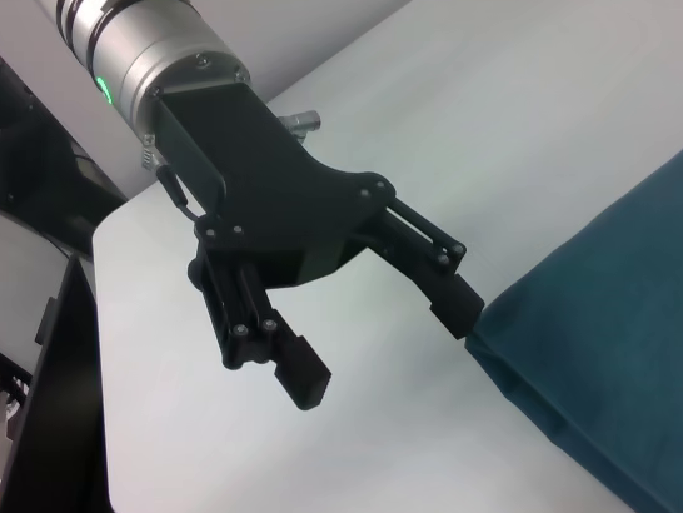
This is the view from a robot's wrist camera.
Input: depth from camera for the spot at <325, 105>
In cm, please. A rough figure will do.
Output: 70 cm.
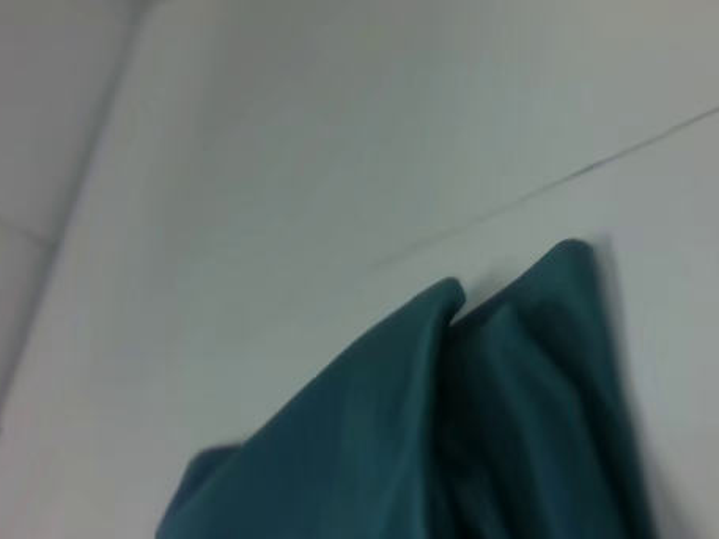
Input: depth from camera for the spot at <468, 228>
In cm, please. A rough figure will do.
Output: 51 cm.
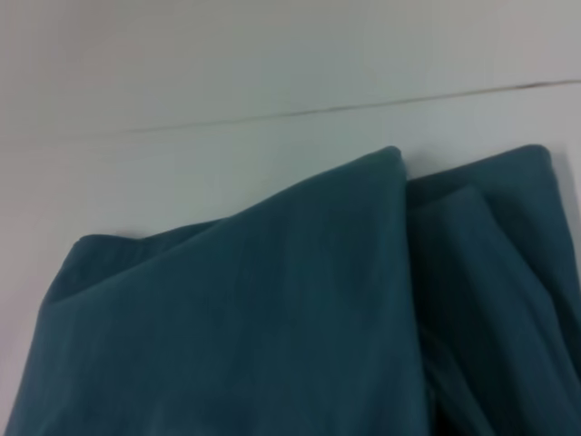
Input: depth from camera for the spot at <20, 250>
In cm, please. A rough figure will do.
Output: 41 cm.
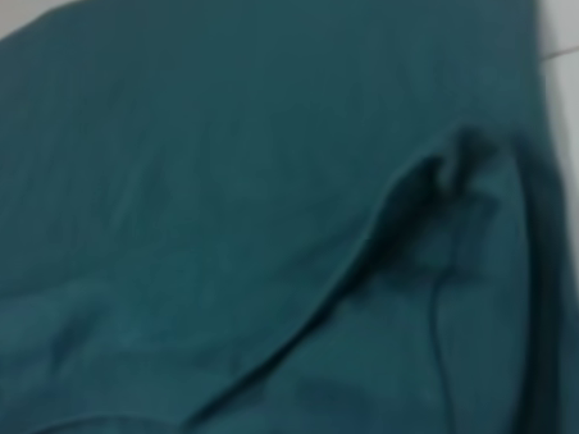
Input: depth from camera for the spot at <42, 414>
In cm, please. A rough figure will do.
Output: 38 cm.
